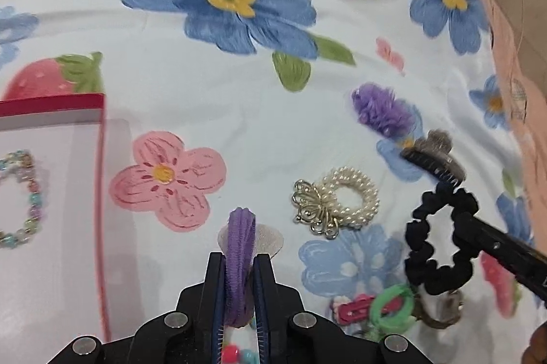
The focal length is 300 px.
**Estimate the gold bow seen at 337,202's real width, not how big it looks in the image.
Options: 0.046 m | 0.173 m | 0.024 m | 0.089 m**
0.046 m

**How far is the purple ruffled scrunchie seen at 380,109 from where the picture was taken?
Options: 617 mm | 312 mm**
312 mm

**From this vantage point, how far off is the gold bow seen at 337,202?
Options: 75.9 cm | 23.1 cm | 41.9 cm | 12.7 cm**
23.1 cm

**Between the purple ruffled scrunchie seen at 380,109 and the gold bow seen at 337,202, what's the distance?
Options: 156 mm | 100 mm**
156 mm

